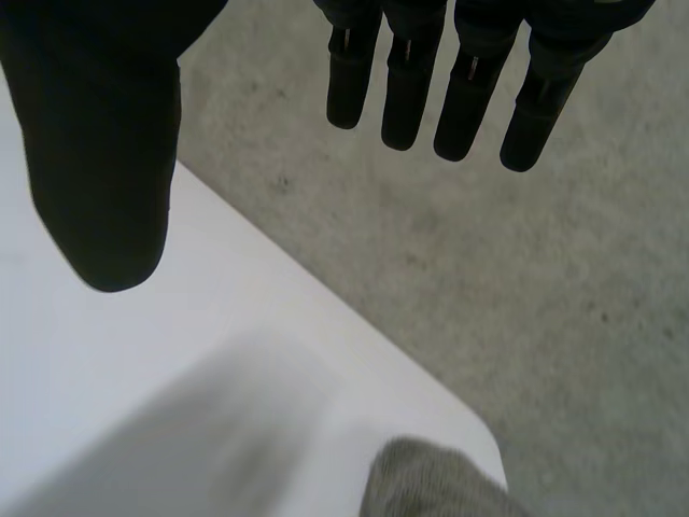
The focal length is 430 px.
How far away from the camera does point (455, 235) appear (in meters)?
0.559

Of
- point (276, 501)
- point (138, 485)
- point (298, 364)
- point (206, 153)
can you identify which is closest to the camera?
point (138, 485)

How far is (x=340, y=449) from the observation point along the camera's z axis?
1.081 feet

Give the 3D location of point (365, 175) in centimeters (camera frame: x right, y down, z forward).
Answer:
(3.3, -10.7, 56.8)

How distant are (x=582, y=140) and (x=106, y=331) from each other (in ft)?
1.735

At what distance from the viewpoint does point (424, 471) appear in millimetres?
267

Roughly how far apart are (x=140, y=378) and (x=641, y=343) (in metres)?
0.574

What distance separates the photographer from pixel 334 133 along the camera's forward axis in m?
0.565

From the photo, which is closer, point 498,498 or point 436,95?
point 498,498

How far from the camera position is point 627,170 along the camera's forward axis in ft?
1.626

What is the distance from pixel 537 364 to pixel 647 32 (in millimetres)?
412

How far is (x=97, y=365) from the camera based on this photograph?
252 millimetres

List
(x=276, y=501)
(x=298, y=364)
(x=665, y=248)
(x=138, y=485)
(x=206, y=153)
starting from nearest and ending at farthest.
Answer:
(x=138, y=485) → (x=276, y=501) → (x=298, y=364) → (x=665, y=248) → (x=206, y=153)

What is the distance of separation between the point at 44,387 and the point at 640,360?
628 mm

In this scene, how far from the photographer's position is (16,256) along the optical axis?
0.277 meters

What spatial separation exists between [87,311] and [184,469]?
12.3 centimetres

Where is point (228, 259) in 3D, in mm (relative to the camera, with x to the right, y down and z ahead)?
(-123, 4, 468)

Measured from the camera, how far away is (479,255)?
0.557m

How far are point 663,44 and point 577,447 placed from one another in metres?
0.511

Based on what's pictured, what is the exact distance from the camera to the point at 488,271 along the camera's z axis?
559 millimetres

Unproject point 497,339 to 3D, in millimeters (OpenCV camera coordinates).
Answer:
(214, 115, 575)

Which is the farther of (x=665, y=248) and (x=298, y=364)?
(x=665, y=248)
